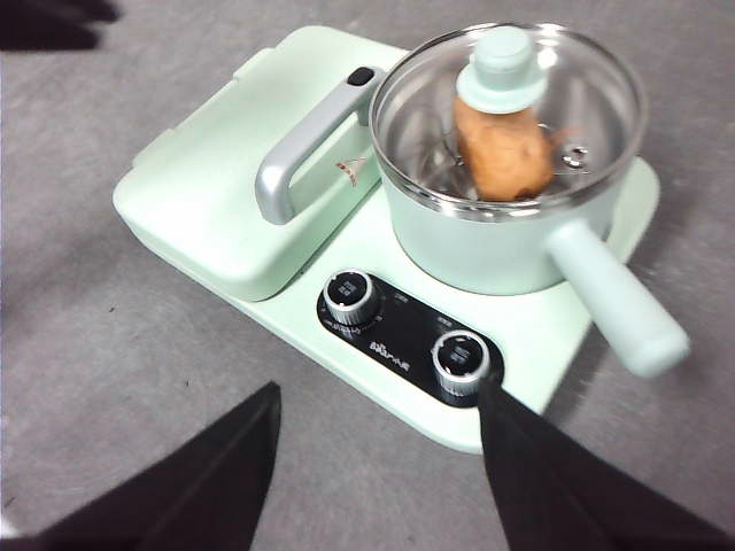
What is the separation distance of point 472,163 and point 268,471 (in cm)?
24.6

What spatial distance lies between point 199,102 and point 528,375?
47.3cm

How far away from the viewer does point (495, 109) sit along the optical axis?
0.278 meters

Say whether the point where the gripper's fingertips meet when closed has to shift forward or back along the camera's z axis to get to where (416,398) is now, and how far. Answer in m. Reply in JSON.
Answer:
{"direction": "forward", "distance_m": 0.182}

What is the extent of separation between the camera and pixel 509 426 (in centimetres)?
9.6

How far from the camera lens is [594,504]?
72 millimetres

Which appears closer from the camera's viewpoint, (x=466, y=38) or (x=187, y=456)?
(x=187, y=456)

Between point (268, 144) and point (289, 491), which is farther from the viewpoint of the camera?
point (268, 144)

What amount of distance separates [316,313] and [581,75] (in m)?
0.223

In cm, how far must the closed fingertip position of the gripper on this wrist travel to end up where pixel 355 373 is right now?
20.0

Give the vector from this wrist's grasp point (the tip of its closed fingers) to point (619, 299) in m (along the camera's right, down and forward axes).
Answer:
(0.117, -0.017, 0.129)

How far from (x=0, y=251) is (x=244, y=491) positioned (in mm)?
529

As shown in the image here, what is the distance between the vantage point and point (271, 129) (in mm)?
407

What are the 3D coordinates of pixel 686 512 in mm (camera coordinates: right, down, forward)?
(42, 33, 71)

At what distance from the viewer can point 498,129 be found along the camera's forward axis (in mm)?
302

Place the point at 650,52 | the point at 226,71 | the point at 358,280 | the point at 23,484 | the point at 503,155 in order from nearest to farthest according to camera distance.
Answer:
1. the point at 503,155
2. the point at 358,280
3. the point at 23,484
4. the point at 650,52
5. the point at 226,71

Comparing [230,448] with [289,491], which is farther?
[289,491]

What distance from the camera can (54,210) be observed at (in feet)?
1.705

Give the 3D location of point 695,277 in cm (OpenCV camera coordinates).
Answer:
(23.2, 0.3, 37.9)

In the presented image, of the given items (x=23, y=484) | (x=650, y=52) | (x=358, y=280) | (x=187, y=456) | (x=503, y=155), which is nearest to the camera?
(x=187, y=456)

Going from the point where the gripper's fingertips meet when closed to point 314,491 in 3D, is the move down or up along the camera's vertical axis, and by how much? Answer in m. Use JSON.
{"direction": "down", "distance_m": 0.112}

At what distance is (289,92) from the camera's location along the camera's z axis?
0.431 meters

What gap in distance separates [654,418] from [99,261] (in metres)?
0.465

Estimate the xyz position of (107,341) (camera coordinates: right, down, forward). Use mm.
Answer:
(-220, 55, 425)

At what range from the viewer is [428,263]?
0.338 meters

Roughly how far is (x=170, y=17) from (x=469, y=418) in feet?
2.187

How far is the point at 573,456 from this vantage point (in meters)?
0.085
